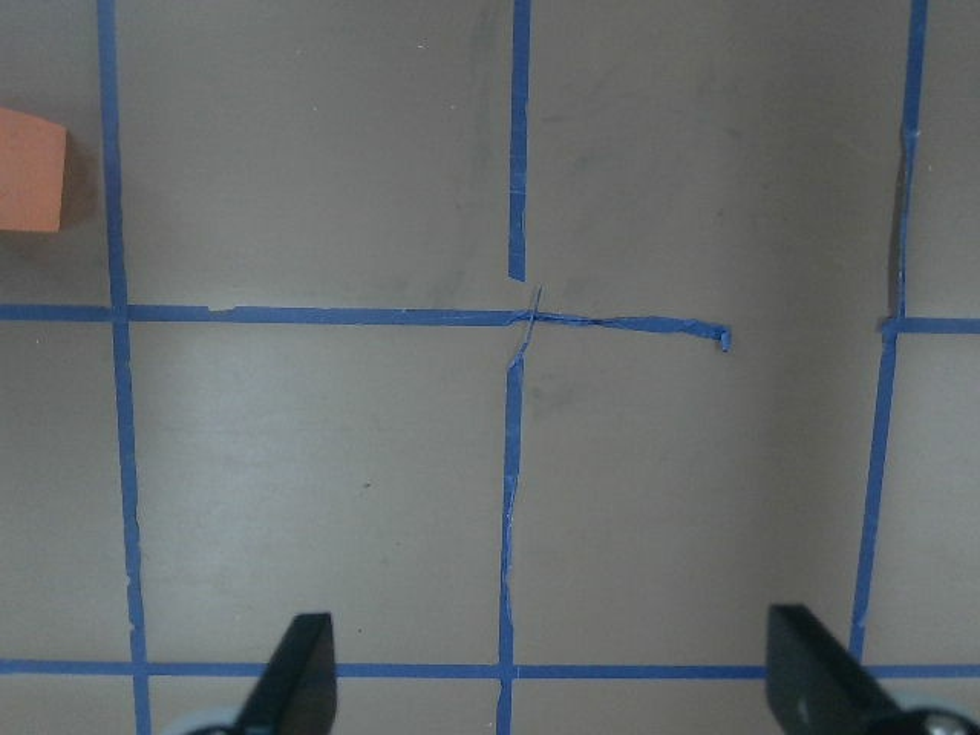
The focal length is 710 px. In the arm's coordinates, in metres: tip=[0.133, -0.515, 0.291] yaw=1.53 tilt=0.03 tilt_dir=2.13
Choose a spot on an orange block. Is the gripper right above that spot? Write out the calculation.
Orange block: at (32, 141)
Going straight down, the gripper lands at: (503, 422)
Error right in the picture ≈ -0.255 m
Error up in the picture ≈ 0.171 m
Picture right, in the arm's axes = (cos(yaw), sin(yaw)) = (cos(1.53), sin(1.53)) = (0.041, 0.999)
Picture up, in the arm's axes = (-sin(yaw), cos(yaw)) = (-0.999, 0.041)
Move = error right × picture right + error up × picture up = -0.255 × (0.041, 0.999) + 0.171 × (-0.999, 0.041) = (-0.181, -0.248) m
New position = tip + move = (0.133, -0.515) + (-0.181, -0.248) = (-0.048, -0.763) m
Length of the move = √((-0.181)² + (-0.248)²) = 0.307 m
Lined up (within 0.02 m)? 0.307 ≥ 0.02, so no
